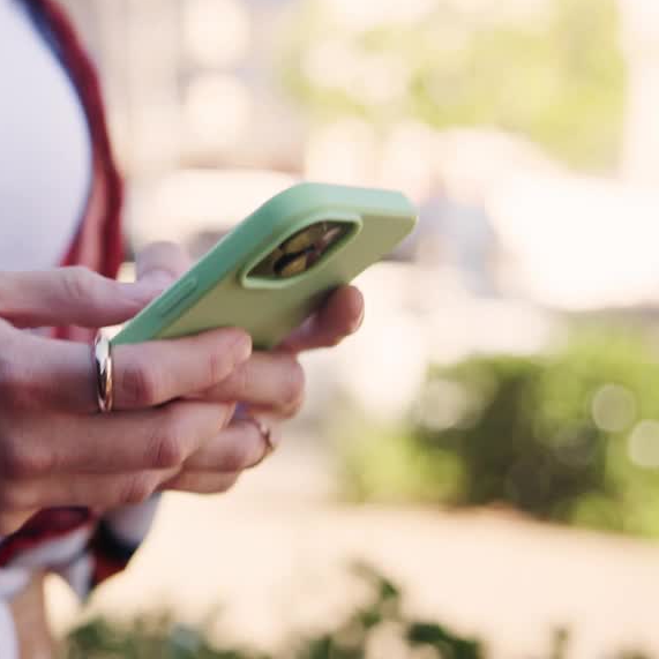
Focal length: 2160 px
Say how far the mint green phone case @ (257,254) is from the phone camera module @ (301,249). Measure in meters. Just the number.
0.029
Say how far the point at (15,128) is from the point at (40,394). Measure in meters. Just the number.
0.251
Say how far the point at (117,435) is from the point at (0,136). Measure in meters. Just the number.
0.230
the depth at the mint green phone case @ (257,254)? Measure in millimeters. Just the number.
709
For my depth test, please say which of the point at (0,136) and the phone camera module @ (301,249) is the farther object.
point at (0,136)
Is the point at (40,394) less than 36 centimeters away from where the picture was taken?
no
